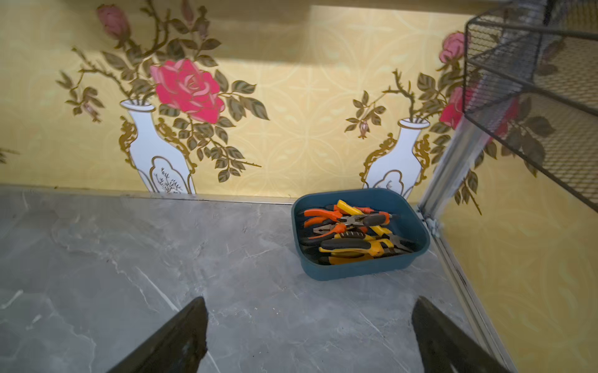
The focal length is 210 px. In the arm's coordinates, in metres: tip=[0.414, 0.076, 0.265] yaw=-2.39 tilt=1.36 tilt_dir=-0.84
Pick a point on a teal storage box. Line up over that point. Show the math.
Teal storage box: pixel (383, 200)
Going straight down, the gripper lands: below the image
Error right in the image ≈ 0.186 m
Error up in the image ≈ 0.311 m
Image right, in the arm's axes = (cos(yaw), sin(yaw)) = (cos(-2.39), sin(-2.39)) = (-0.731, -0.683)
Image up, in the arm's axes = (-sin(yaw), cos(yaw)) = (0.683, -0.731)
Move = error right × image right + error up × image up = 0.186 × (-0.731, -0.683) + 0.311 × (0.683, -0.731) = (0.076, -0.354) m
Goal = tip + move = (0.414, 0.076) + (0.076, -0.354) = (0.490, -0.278) m
Length of the move = √(0.076² + (-0.354)²) = 0.362 m
Already lined up (within 0.02 m)? 0.362 ≥ 0.02, so no
